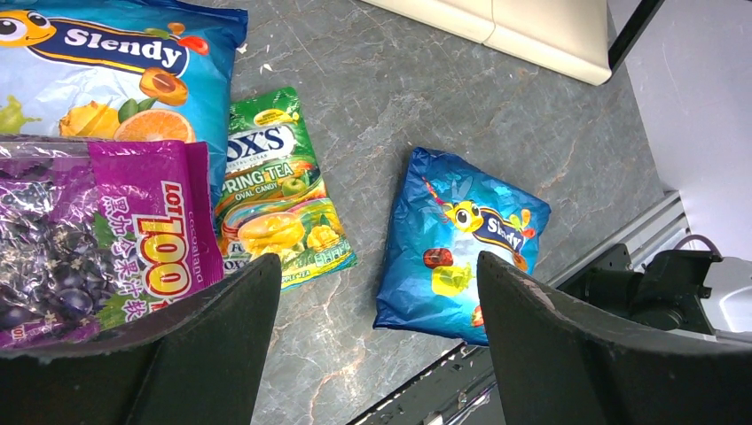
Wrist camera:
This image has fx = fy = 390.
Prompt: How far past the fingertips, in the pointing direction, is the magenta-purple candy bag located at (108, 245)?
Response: roughly 1.1 inches

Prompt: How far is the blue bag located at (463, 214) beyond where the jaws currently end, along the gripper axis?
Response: roughly 6.5 inches

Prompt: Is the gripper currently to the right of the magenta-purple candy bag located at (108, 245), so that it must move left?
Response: yes

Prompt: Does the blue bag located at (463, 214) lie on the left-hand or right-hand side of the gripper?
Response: right

